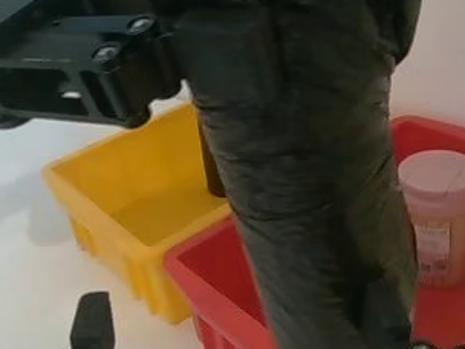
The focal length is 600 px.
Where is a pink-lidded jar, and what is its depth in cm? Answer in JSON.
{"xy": [441, 179], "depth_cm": 37.1}
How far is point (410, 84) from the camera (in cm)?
48.6
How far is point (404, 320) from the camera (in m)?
0.160
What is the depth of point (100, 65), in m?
0.123
